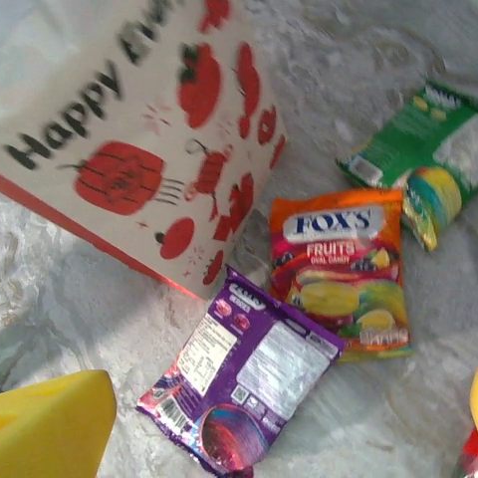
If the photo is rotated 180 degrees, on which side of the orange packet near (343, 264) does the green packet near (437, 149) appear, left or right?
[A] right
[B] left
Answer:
B
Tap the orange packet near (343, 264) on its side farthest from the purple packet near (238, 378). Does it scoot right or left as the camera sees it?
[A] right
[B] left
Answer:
B
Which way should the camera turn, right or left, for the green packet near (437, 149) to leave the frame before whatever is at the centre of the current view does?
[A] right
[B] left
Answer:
B
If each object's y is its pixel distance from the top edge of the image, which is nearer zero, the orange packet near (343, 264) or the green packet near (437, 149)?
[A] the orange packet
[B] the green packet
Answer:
B
